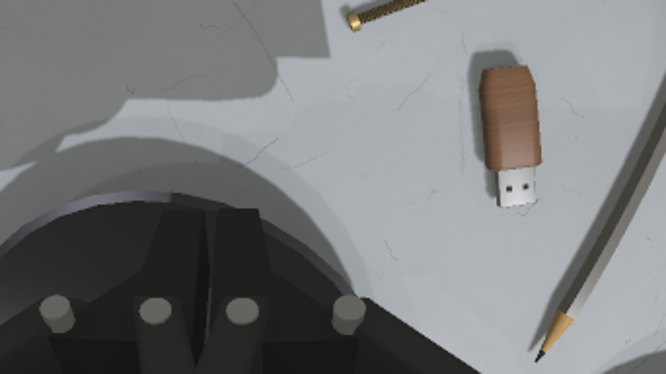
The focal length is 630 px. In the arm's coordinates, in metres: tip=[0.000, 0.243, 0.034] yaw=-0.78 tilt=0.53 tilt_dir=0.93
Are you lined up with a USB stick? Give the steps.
USB stick: pixel (511, 133)
Going straight down, the gripper lands at: (258, 172)
Error right in the picture ~ 0.076 m
Error up in the picture ~ 0.012 m
Picture right, in the arm's axes = (cos(yaw), sin(yaw)) = (cos(-0.78), sin(-0.78)) = (0.711, -0.703)
Picture up, in the arm's axes = (-sin(yaw), cos(yaw)) = (0.703, 0.711)
Move = error right * picture right + error up * picture up = 0.076 * (0.711, -0.703) + 0.012 * (0.703, 0.711) = (0.062, -0.045) m
Target = tip + move = (0.000, 0.243) + (0.062, -0.045) = (0.062, 0.198) m
Distance to move = sqrt(0.062**2 + (-0.045)**2) = 0.077 m
Lined up (within 0.02 m)? 0.077 >= 0.02, so no
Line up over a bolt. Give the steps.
Bolt: pixel (396, 4)
Going straight down, the gripper lands at: (258, 172)
Error right in the picture ~ 0.043 m
Error up in the picture ~ 0.051 m
Picture right, in the arm's axes = (cos(yaw), sin(yaw)) = (cos(-0.78), sin(-0.78)) = (0.711, -0.703)
Picture up, in the arm's axes = (-sin(yaw), cos(yaw)) = (0.703, 0.711)
Move = error right * picture right + error up * picture up = 0.043 * (0.711, -0.703) + 0.051 * (0.703, 0.711) = (0.066, 0.006) m
Target = tip + move = (0.000, 0.243) + (0.066, 0.006) = (0.066, 0.249) m
Distance to move = sqrt(0.066**2 + 0.006**2) = 0.066 m
Lined up to begin with (within 0.02 m)? 0.066 >= 0.02, so no
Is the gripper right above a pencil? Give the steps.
Pencil: pixel (635, 184)
Going straight down, the gripper lands at: (258, 172)
Error right in the picture ~ 0.122 m
Error up in the picture ~ -0.005 m
Picture right, in the arm's axes = (cos(yaw), sin(yaw)) = (cos(-0.78), sin(-0.78)) = (0.711, -0.703)
Picture up, in the arm's axes = (-sin(yaw), cos(yaw)) = (0.703, 0.711)
Move = error right * picture right + error up * picture up = 0.122 * (0.711, -0.703) + (-0.005) * (0.703, 0.711) = (0.083, -0.089) m
Target = tip + move = (0.000, 0.243) + (0.083, -0.089) = (0.083, 0.154) m
Distance to move = sqrt(0.083**2 + (-0.089)**2) = 0.122 m
Lined up (within 0.02 m)? 0.122 >= 0.02, so no
